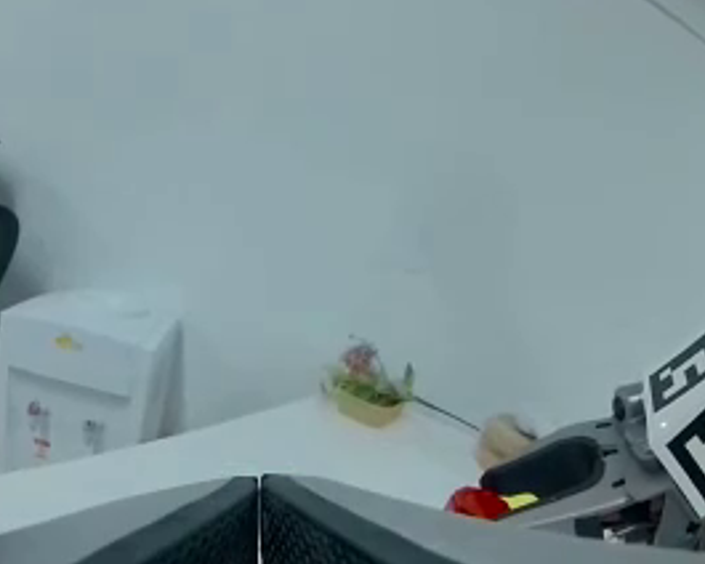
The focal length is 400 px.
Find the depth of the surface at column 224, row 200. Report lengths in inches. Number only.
35.6
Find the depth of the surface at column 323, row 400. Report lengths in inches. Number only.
33.5
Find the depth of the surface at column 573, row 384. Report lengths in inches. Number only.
47.5
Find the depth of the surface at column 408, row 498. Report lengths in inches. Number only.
21.7
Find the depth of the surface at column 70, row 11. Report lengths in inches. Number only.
29.3
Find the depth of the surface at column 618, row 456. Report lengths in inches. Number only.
10.0
